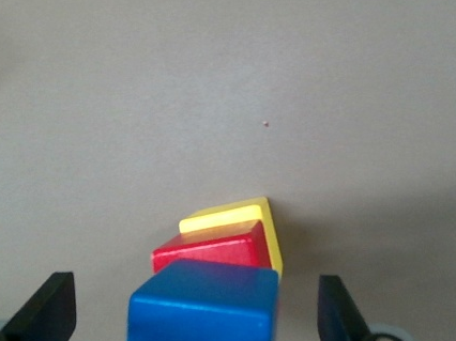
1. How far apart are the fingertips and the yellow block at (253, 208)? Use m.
0.091 meters
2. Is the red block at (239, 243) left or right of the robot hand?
right
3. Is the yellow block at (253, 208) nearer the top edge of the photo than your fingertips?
yes
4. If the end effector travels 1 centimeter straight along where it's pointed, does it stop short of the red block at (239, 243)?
yes
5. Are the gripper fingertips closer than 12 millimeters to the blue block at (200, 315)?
no
